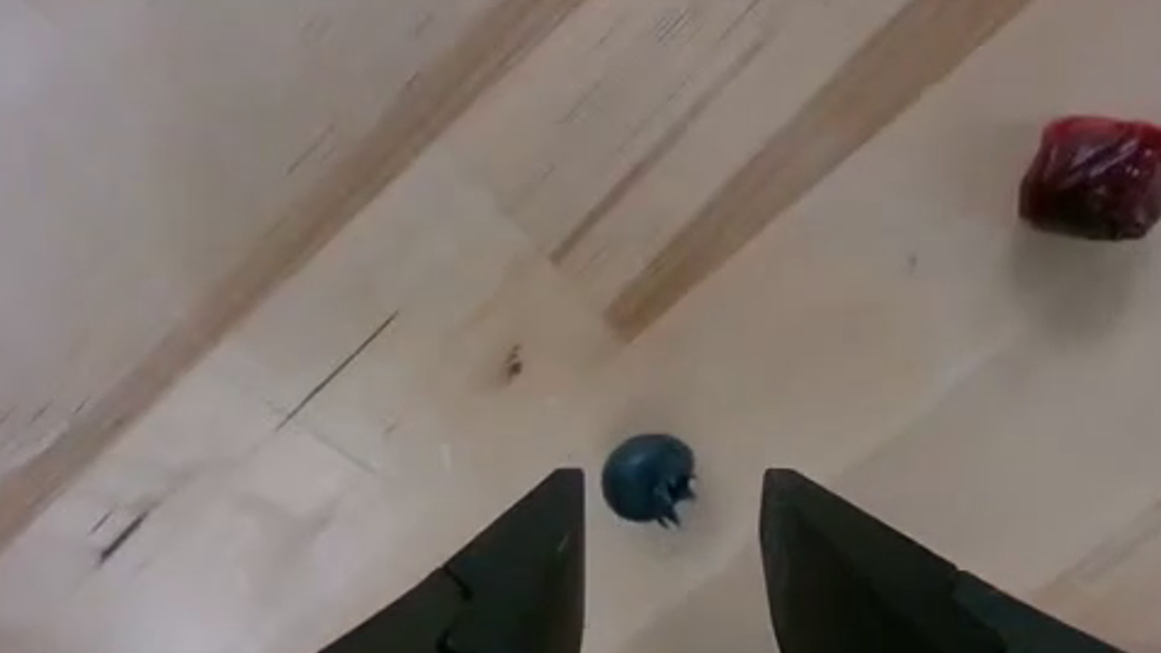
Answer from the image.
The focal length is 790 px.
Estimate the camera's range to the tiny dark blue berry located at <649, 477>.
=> 126 millimeters.
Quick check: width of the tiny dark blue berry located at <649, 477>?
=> 15 millimeters.
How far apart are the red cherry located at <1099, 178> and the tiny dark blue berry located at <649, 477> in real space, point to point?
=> 78 millimeters.
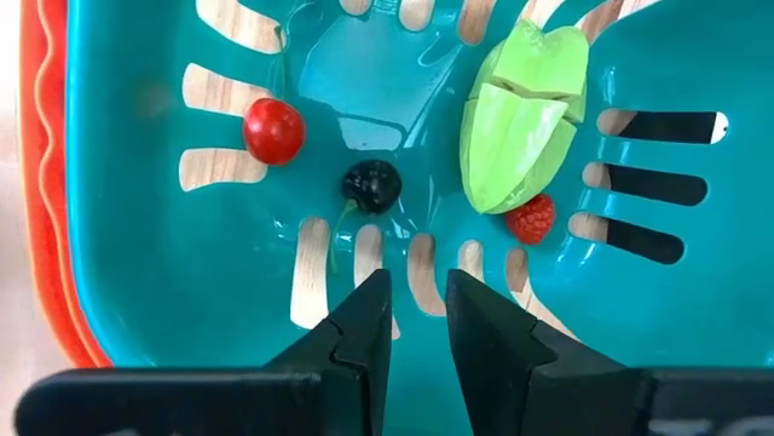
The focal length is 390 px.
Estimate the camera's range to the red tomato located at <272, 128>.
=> 150 millimeters.
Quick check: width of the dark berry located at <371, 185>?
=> 25 millimeters.
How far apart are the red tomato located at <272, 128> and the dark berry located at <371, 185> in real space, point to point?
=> 45 millimeters.
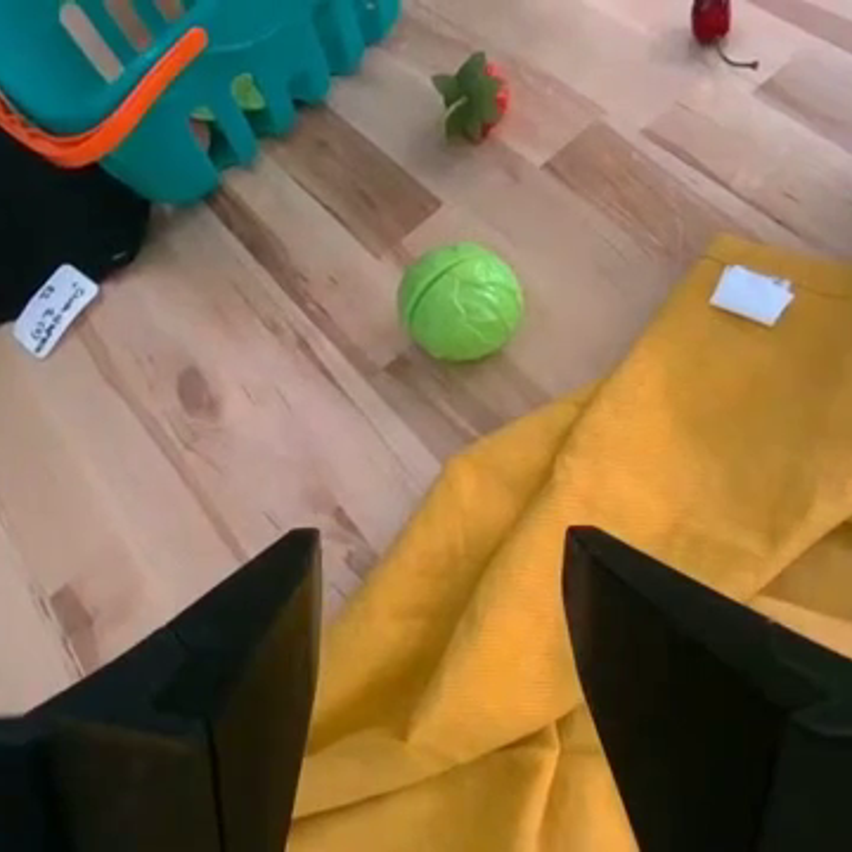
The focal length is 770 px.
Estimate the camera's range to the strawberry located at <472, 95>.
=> 363 millimeters.
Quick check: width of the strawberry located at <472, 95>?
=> 30 millimeters.
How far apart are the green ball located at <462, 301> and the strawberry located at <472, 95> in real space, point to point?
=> 121 millimeters.
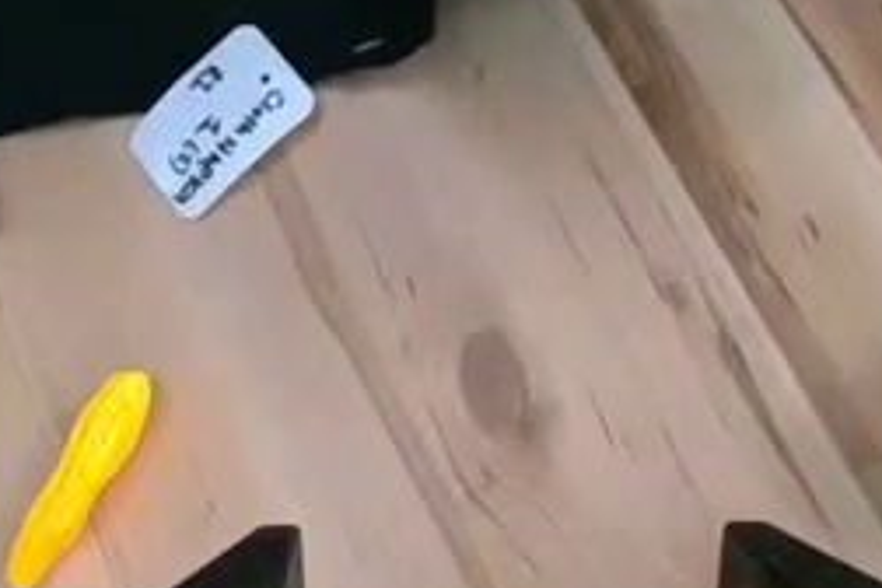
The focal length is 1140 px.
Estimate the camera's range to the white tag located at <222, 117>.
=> 316 millimeters.
